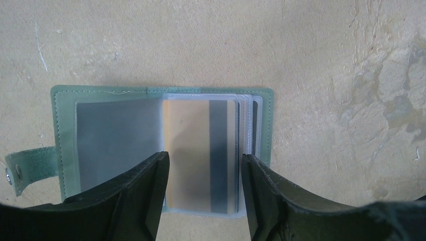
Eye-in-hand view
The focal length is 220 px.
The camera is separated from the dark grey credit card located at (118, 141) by 0.15 metres.
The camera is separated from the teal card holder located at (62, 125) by 0.14 metres.
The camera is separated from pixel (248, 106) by 0.16 metres.
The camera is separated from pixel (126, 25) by 0.17 metres.
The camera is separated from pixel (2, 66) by 0.17 metres.
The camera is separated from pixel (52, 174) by 0.15 metres.
